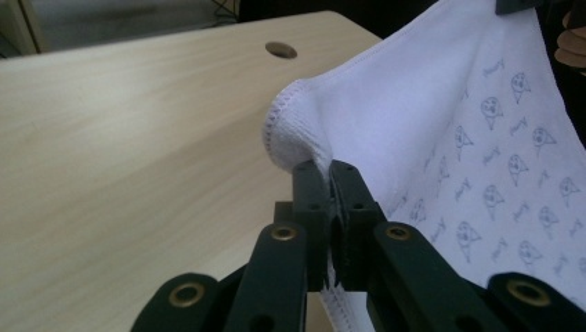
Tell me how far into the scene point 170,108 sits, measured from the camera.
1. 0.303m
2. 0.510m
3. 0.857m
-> 1. 0.303m
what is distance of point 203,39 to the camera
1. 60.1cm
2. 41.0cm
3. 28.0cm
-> 2. 41.0cm
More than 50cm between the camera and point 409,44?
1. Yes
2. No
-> 2. No
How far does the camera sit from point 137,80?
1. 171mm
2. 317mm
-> 2. 317mm
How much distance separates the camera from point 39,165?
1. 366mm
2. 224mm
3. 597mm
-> 2. 224mm
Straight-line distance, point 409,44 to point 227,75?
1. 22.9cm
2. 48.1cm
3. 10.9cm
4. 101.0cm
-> 1. 22.9cm
